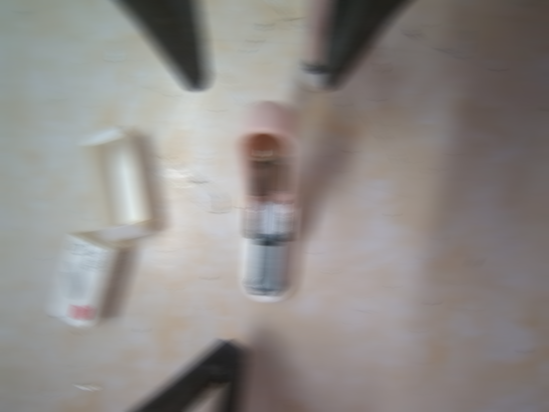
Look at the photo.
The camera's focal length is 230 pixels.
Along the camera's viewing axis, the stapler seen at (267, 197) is 13.4 centimeters out.
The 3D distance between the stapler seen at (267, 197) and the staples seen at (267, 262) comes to 3.9 centimeters.
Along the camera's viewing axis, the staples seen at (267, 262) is 14.4 centimeters out.
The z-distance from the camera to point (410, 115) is 15.0 centimeters.
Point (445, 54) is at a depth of 14.8 centimeters.
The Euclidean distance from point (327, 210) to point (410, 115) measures 7.5 centimeters.
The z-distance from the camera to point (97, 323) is 16.7 centimeters.
